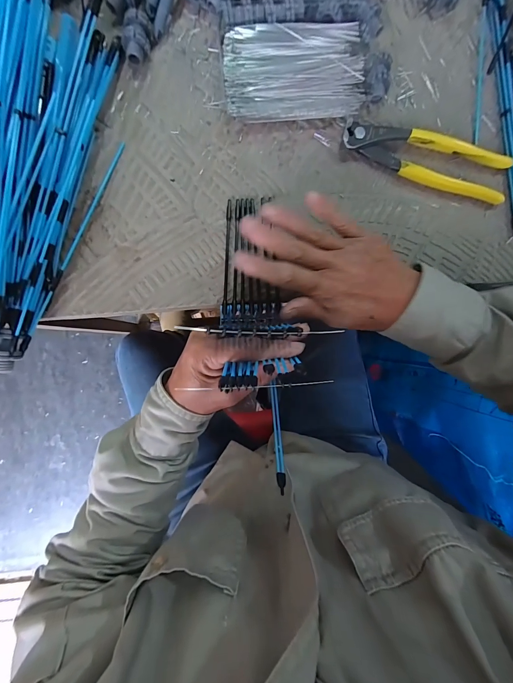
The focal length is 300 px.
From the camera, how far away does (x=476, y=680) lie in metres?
0.13

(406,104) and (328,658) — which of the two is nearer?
(328,658)

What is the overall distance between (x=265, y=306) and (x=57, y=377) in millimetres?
1012

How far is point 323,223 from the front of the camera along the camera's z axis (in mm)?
248

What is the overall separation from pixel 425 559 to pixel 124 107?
43.5cm

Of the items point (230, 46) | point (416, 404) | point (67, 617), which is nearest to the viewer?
point (67, 617)

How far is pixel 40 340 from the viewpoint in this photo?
988 mm

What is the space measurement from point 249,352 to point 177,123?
23.8 centimetres

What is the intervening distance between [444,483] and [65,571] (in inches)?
29.39

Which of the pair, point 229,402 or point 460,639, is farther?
point 229,402

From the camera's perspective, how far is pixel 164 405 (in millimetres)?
253

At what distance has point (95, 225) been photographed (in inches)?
11.09

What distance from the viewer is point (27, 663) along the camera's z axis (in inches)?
7.74

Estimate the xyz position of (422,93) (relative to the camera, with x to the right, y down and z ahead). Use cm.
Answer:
(16.5, -24.6, 29.8)

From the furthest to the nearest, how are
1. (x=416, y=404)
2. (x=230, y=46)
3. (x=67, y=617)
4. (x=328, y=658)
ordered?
(x=416, y=404) > (x=230, y=46) > (x=67, y=617) > (x=328, y=658)

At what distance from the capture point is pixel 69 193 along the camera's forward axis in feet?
0.90

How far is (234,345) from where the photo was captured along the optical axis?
8.94 inches

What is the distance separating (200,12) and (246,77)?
8.7 centimetres

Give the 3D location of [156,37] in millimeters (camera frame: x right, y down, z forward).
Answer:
(-94, -286, 281)

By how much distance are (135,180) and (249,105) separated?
131 mm

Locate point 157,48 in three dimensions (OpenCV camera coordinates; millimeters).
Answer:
(-95, -282, 288)

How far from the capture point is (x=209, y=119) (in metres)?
0.29

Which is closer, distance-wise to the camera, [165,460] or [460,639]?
[460,639]
